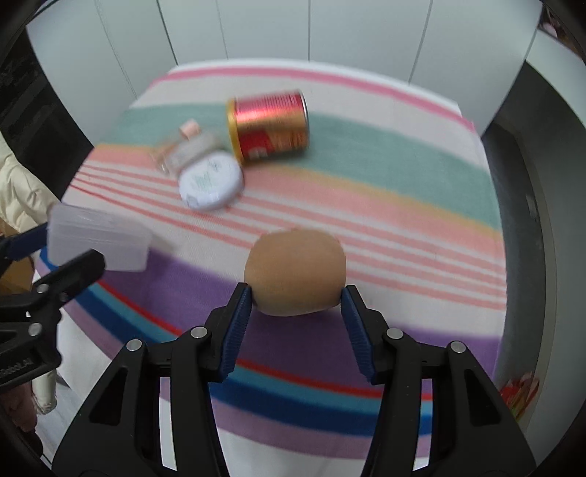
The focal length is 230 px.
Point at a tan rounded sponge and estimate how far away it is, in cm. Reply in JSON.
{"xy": [295, 264], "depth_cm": 11.7}
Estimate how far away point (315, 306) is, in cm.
11.4
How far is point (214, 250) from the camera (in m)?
0.164
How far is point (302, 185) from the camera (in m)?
0.187
